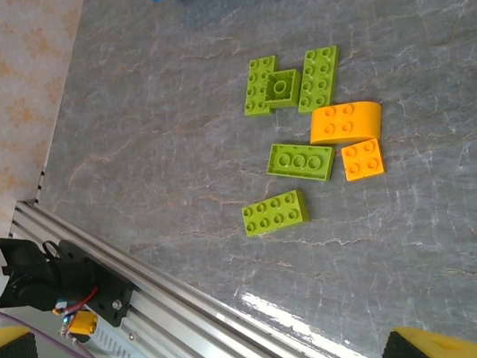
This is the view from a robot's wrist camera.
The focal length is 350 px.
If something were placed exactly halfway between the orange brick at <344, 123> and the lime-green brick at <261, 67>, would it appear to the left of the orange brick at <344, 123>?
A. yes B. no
A
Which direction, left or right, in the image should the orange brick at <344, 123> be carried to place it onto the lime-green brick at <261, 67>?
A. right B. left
B
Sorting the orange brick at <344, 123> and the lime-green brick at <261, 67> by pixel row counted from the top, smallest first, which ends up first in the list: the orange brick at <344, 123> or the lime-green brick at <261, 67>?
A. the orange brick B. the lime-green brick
B
